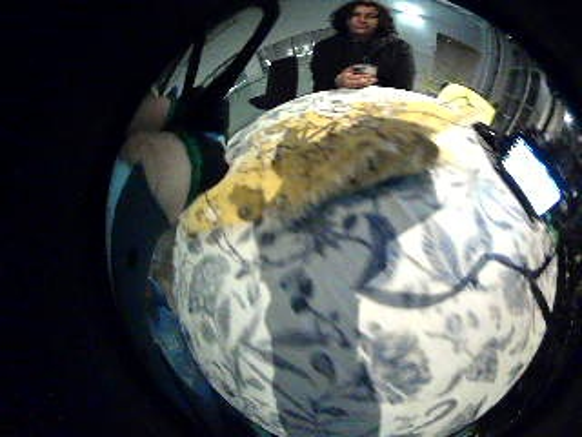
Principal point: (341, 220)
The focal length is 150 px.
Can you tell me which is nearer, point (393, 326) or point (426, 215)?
point (393, 326)

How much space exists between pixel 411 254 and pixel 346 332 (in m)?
0.090

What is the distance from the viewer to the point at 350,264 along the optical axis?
0.130 m

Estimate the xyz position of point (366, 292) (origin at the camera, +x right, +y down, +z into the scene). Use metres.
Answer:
(0.021, 0.061, 0.116)

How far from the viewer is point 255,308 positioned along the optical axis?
120 millimetres

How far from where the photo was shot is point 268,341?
0.102 meters

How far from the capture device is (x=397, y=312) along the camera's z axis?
0.103 m

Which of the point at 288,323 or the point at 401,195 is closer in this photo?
the point at 288,323

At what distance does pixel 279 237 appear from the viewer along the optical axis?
15.4 centimetres

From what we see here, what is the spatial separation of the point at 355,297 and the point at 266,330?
0.315 feet

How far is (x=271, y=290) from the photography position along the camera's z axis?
12.8cm

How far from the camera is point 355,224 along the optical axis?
0.486 ft

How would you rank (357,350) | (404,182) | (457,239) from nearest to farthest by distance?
(357,350)
(457,239)
(404,182)

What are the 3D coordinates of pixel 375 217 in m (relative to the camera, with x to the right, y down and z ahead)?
(0.035, -0.003, 0.149)

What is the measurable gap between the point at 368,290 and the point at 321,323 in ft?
0.166

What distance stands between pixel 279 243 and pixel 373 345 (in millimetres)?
135

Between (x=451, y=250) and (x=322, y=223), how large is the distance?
0.136 m

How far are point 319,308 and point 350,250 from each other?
6.0 cm

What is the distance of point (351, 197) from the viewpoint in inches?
6.45

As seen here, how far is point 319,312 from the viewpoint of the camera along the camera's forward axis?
0.113 meters

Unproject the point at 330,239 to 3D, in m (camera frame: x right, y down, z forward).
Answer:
(-0.011, 0.019, 0.145)

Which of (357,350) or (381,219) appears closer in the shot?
(357,350)

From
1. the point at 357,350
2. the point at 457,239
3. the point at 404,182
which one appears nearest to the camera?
the point at 357,350
